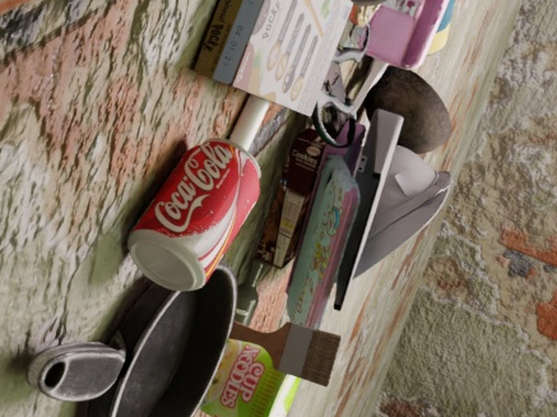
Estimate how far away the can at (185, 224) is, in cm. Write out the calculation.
Edges: (237, 146), (152, 282)
Physical span: about 11.6 cm
Span in the image = sqrt((237 - 152)^2 + (282 - 146)^2) = 160 px
Focal length: about 1170 px
Distance = focal length * physical span / span in the image = 1170 * 11.6 / 160 = 84.8 cm
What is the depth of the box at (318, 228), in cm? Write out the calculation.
Edges: (344, 157), (296, 324)
Physical span: about 18.2 cm
Span in the image = sqrt((344 - 296)^2 + (324 - 157)^2) = 174 px
Distance = focal length * physical span / span in the image = 1170 * 18.2 / 174 = 122.4 cm
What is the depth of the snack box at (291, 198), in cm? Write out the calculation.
Edges: (313, 128), (271, 266)
Physical span: about 15.1 cm
Span in the image = sqrt((313 - 271)^2 + (266 - 128)^2) = 144 px
Distance = focal length * physical span / span in the image = 1170 * 15.1 / 144 = 122.7 cm
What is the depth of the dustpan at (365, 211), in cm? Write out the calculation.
Edges: (390, 111), (336, 309)
Physical span: about 21.6 cm
Span in the image = sqrt((390 - 336)^2 + (309 - 111)^2) = 205 px
Distance = focal length * physical span / span in the image = 1170 * 21.6 / 205 = 123.3 cm
